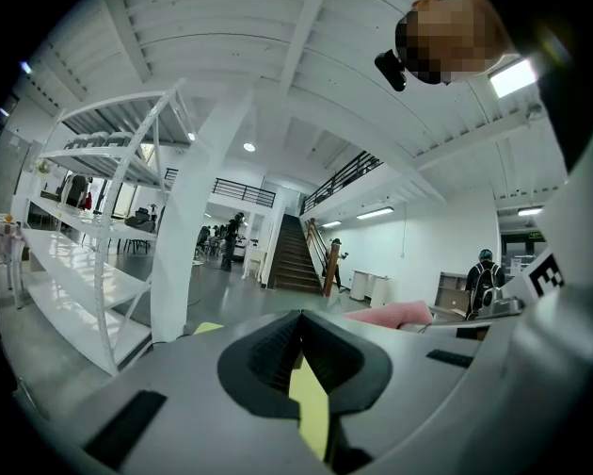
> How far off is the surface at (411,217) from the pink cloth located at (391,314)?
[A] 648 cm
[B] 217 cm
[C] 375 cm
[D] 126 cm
C
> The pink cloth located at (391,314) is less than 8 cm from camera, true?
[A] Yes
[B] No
B
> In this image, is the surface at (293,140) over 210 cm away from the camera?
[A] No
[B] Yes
B
